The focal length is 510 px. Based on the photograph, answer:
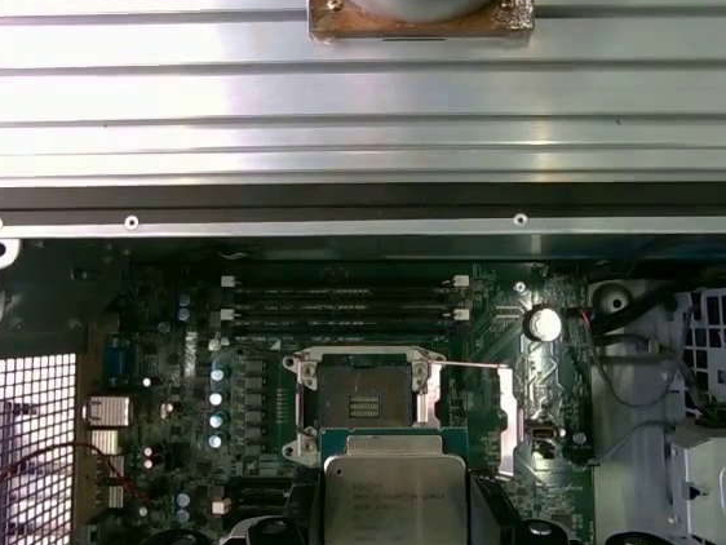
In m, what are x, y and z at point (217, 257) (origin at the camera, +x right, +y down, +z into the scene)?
(-0.092, -0.009, 0.323)

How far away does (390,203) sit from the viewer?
180mm

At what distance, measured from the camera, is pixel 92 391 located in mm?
302

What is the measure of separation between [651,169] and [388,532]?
0.317 meters

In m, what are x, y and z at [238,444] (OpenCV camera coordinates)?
(-0.078, 0.108, 0.318)

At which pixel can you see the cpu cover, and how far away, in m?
(508, 399), 0.270 m

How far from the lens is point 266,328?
12.80 inches

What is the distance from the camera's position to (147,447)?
1.016 feet

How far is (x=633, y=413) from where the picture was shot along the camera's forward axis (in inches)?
12.94

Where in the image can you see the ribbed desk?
(366, 100)

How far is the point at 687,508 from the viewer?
0.233 m

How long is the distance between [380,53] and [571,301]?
215mm

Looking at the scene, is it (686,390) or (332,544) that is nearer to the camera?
(332,544)

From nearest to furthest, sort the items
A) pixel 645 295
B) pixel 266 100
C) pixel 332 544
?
pixel 332 544, pixel 645 295, pixel 266 100

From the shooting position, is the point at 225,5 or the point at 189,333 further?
the point at 225,5

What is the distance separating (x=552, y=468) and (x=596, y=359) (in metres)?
0.073

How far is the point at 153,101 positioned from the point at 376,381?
9.89 inches

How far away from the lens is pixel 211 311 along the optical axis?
0.326m

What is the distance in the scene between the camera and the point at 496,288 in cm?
32.6
